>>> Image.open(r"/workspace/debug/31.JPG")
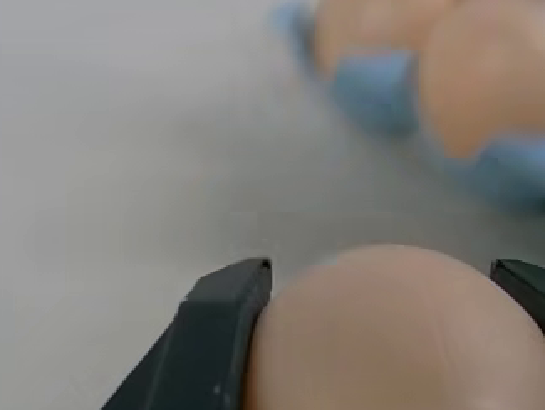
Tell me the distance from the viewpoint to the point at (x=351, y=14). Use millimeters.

About 163 millimetres

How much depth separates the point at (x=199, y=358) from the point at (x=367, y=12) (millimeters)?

About 90 millimetres

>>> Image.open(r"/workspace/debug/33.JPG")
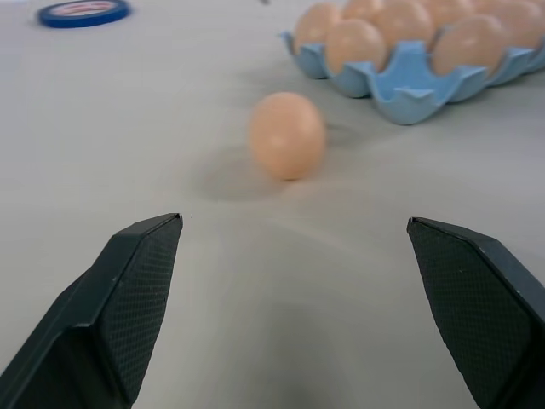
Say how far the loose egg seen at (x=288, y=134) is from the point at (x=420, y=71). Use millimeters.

About 119 millimetres

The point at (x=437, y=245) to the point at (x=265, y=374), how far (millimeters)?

About 61 millimetres

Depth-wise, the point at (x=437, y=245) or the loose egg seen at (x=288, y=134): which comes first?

The point at (x=437, y=245)

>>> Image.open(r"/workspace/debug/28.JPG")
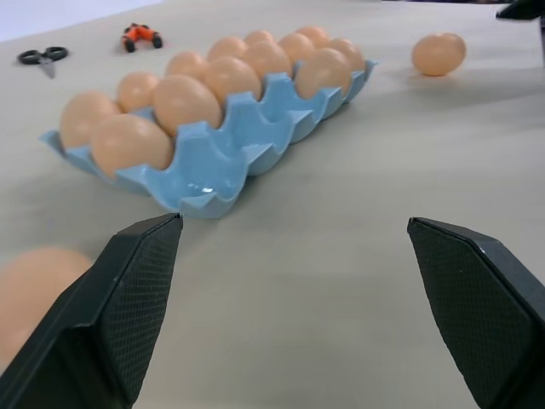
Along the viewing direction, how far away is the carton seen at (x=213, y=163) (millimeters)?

About 192 millimetres

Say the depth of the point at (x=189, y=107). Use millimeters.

About 206 millimetres

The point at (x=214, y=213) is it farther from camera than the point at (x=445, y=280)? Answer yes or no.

Yes

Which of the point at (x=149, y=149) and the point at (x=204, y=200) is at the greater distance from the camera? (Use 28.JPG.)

The point at (x=149, y=149)

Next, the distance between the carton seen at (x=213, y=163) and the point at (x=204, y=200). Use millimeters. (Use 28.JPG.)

About 45 millimetres

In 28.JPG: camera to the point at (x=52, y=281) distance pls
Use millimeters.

About 118 millimetres

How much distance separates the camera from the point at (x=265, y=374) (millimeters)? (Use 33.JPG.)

About 98 millimetres

